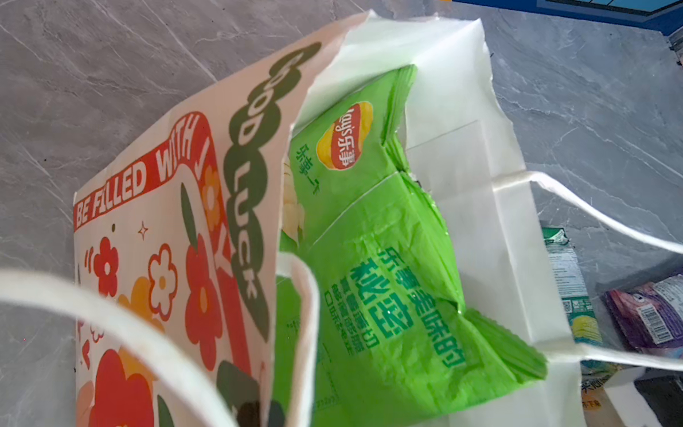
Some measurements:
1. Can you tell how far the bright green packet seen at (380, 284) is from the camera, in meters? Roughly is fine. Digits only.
0.18
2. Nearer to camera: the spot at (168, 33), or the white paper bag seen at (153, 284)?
white paper bag seen at (153, 284)
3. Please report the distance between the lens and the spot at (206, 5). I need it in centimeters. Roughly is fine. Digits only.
45
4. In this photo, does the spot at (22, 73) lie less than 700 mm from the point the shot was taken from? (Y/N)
Y.
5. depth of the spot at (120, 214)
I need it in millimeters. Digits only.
180
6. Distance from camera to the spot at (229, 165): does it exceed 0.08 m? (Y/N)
Y.
